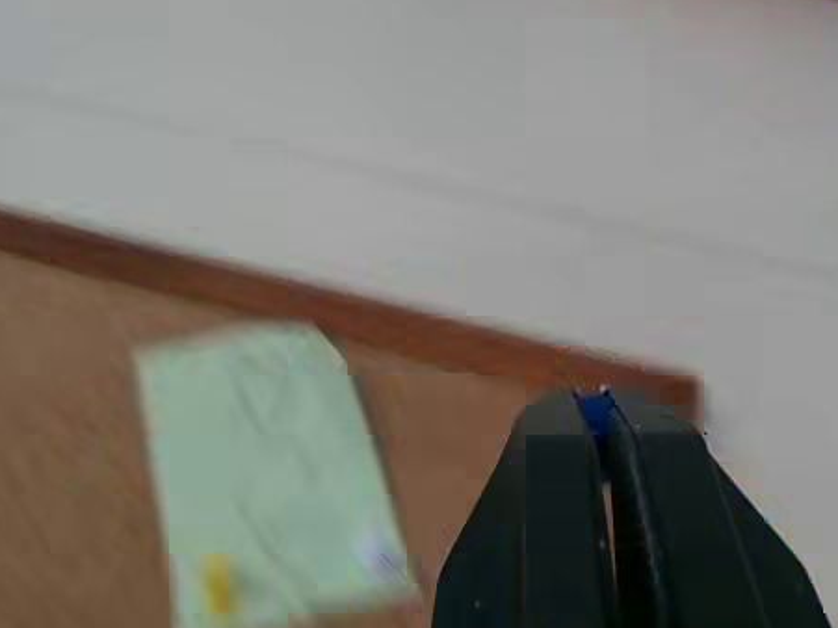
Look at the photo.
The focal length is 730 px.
the green note at <279, 523> - width = 2 inches
depth reading for the yellow pushpin at <222, 591> = 7 inches
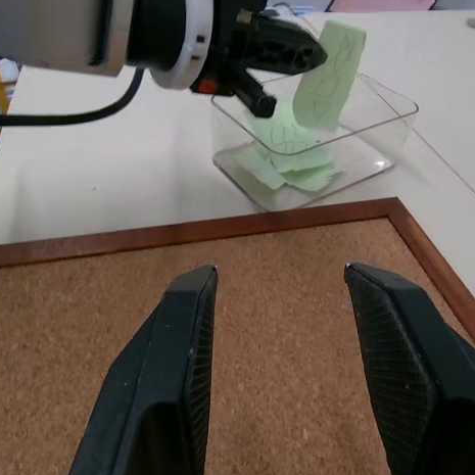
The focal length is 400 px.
depth reading for the green note at <325, 87> = 11 inches
